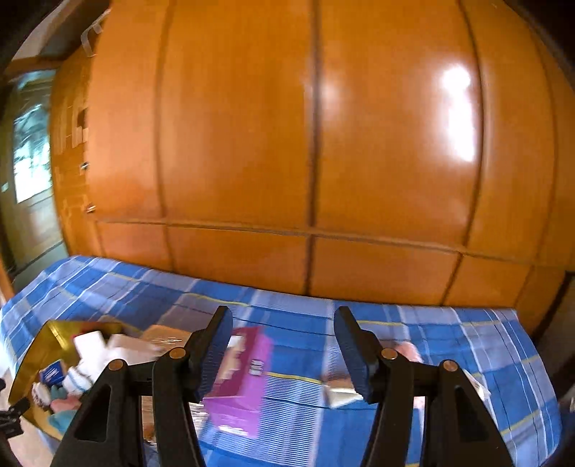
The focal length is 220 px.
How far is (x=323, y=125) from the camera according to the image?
373mm

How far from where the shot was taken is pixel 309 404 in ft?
0.90

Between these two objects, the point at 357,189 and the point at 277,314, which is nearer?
the point at 357,189

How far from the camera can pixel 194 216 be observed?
1.678ft

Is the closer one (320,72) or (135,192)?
(320,72)

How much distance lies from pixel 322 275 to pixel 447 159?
39.7 cm

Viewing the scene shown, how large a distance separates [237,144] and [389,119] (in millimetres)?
315

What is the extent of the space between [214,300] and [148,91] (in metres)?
0.57

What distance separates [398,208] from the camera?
41.3 centimetres

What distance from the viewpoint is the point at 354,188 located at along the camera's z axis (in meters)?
0.42

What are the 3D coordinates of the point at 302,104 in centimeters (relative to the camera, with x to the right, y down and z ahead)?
(3.8, -28.5, 36.0)

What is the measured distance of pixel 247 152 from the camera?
422mm

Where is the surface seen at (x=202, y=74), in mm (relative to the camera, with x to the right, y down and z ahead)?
(-178, -394, 352)

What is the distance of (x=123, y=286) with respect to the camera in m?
0.51

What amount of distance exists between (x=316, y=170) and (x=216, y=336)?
0.39 m

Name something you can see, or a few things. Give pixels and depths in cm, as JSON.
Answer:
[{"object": "purple box", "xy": [241, 380], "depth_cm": 17.7}, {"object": "wooden wardrobe wall", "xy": [323, 143], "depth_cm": 38.9}]

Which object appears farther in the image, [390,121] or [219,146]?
[219,146]

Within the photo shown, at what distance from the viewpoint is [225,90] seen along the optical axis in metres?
0.37
